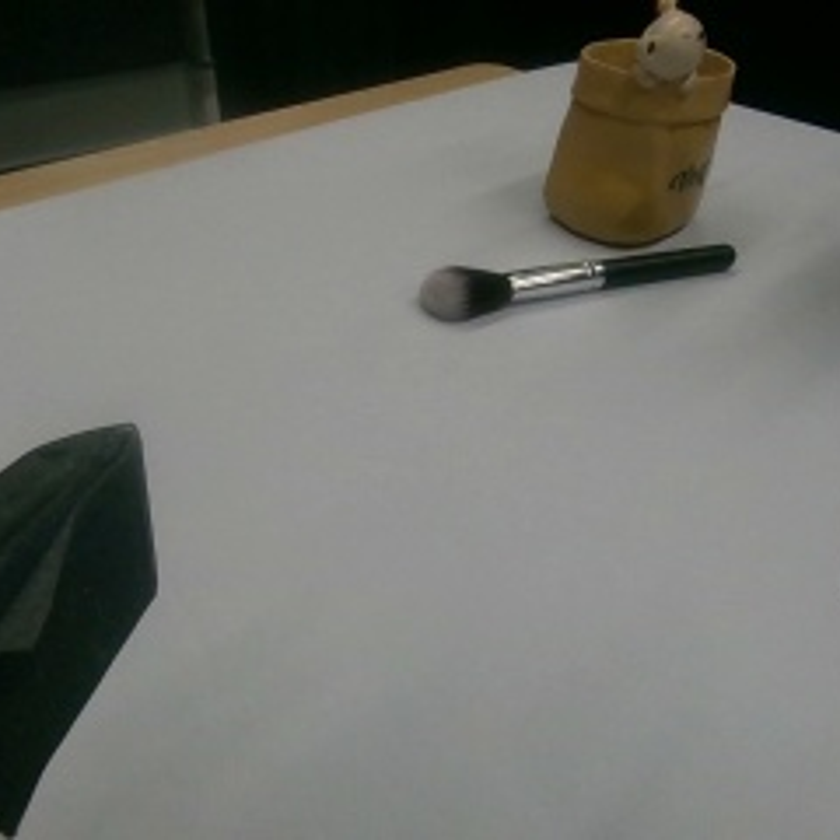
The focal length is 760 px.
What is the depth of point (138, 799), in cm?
15.8
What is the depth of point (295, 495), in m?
0.231
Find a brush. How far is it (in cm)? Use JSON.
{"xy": [467, 292], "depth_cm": 30.4}
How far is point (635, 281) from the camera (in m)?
0.338
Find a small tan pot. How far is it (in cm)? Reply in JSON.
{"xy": [635, 145], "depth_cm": 34.0}
